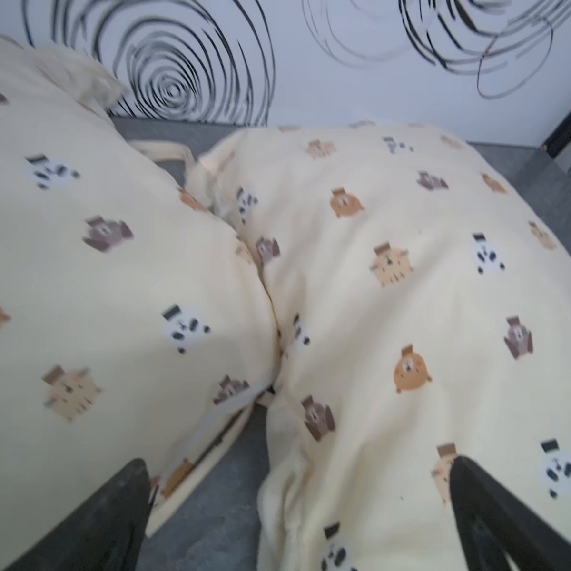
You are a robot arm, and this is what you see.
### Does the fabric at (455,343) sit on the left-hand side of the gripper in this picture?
No

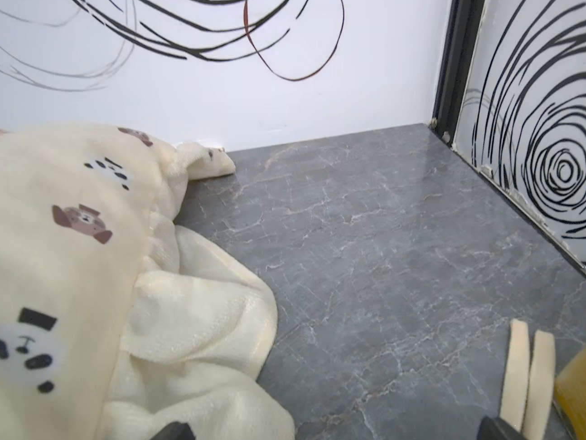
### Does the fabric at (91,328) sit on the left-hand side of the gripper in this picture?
Yes

